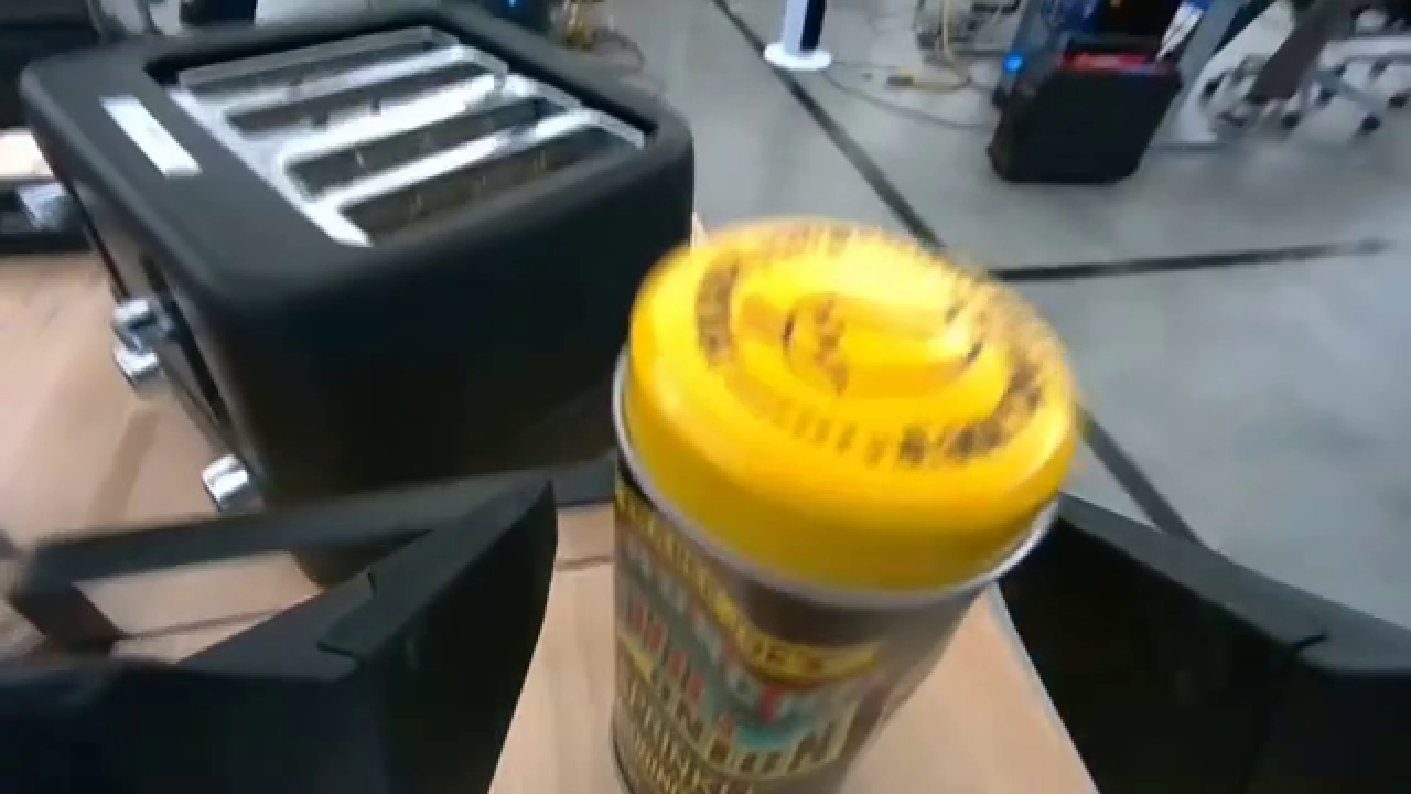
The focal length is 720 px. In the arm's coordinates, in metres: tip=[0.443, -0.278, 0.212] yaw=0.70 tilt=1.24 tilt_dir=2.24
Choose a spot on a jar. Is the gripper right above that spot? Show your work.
Jar: pixel (827, 508)
Spot straight below the gripper: (771, 519)
Gap right in the image ≈ -0.003 m
Gap up in the image ≈ -0.030 m
Image right, in the arm's axes = (cos(yaw), sin(yaw)) = (cos(0.70), sin(0.70)) = (0.765, 0.644)
Image up, in the arm's axes = (-sin(yaw), cos(yaw)) = (-0.644, 0.765)
Move = gap right · image right + gap up · image up = -0.003 · (0.765, 0.644) + (-0.030) · (-0.644, 0.765) = (0.017, -0.025) m
Goal = tip + move = (0.443, -0.278) + (0.017, -0.025) = (0.460, -0.303) m
Length of the move = √(0.017² + (-0.025)²) = 0.030 m
Lined up (within 0.02 m)? 0.030 ≥ 0.02, so no
